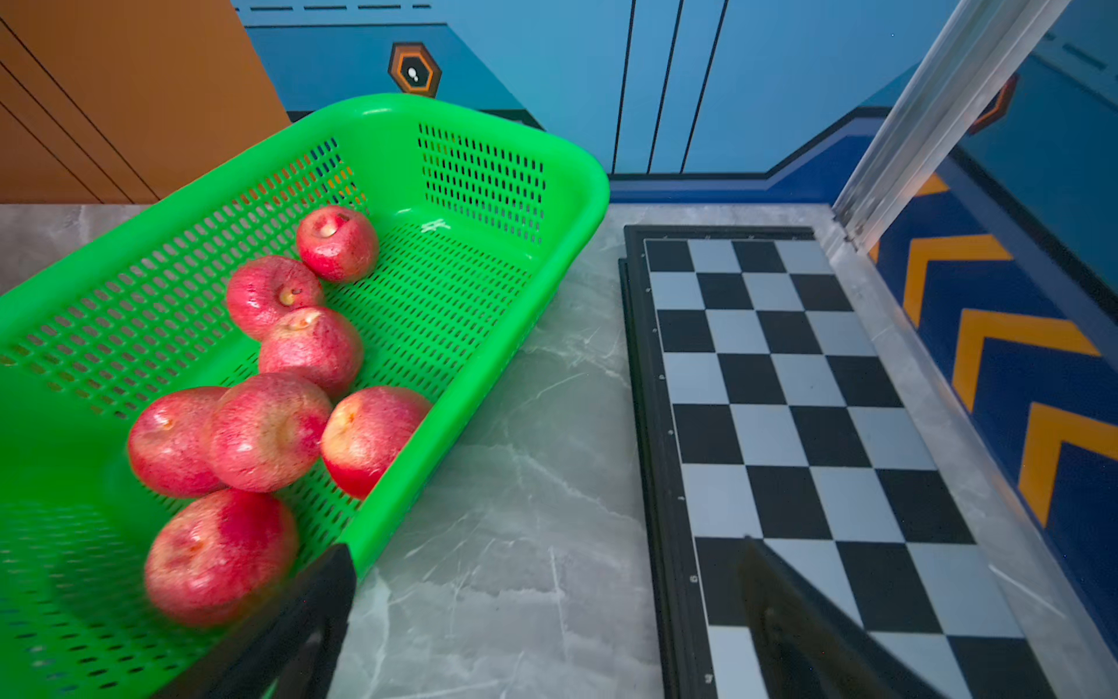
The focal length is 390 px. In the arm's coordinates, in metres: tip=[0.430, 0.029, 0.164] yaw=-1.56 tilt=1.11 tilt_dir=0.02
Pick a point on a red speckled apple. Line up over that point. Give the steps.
Red speckled apple: pixel (169, 459)
Going straight down, the gripper lands at: (555, 618)
Gap right in the picture ≈ -0.210 m
Gap up in the picture ≈ 0.062 m
Picture right, in the arm's axes = (cos(yaw), sin(yaw)) = (cos(-1.56), sin(-1.56)) = (0.011, -1.000)
Picture up, in the arm's axes = (-sin(yaw), cos(yaw)) = (1.000, 0.011)
Move = gap right · picture right + gap up · picture up = -0.210 · (0.011, -1.000) + 0.062 · (1.000, 0.011) = (0.060, 0.211) m
New position = tip + move = (0.430, 0.029) + (0.060, 0.211) = (0.490, 0.240) m
Length of the move = √(0.060² + 0.211²) = 0.219 m
Lined up before the move (within 0.02 m)? 0.219 ≥ 0.02, so no
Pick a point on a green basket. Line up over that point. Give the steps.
Green basket: pixel (483, 197)
Going straight down, the gripper lands at: (555, 618)
Gap right in the picture ≈ -0.064 m
Gap up in the picture ≈ 0.297 m
Picture right, in the arm's axes = (cos(yaw), sin(yaw)) = (cos(-1.56), sin(-1.56)) = (0.011, -1.000)
Picture up, in the arm's axes = (-sin(yaw), cos(yaw)) = (1.000, 0.011)
Move = gap right · picture right + gap up · picture up = -0.064 · (0.011, -1.000) + 0.297 · (1.000, 0.011) = (0.296, 0.067) m
New position = tip + move = (0.430, 0.029) + (0.296, 0.067) = (0.726, 0.096) m
Length of the move = √(0.296² + 0.067²) = 0.303 m
Lined up before the move (within 0.02 m)? 0.303 ≥ 0.02, so no
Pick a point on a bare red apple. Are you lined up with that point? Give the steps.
Bare red apple: pixel (223, 551)
Going straight down, the gripper lands at: (555, 618)
Gap right in the picture ≈ -0.159 m
Gap up in the picture ≈ 0.020 m
Picture right, in the arm's axes = (cos(yaw), sin(yaw)) = (cos(-1.56), sin(-1.56)) = (0.011, -1.000)
Picture up, in the arm's axes = (-sin(yaw), cos(yaw)) = (1.000, 0.011)
Move = gap right · picture right + gap up · picture up = -0.159 · (0.011, -1.000) + 0.020 · (1.000, 0.011) = (0.018, 0.159) m
New position = tip + move = (0.430, 0.029) + (0.018, 0.159) = (0.448, 0.188) m
Length of the move = √(0.018² + 0.159²) = 0.160 m
Lined up (within 0.02 m)? 0.160 ≥ 0.02, so no
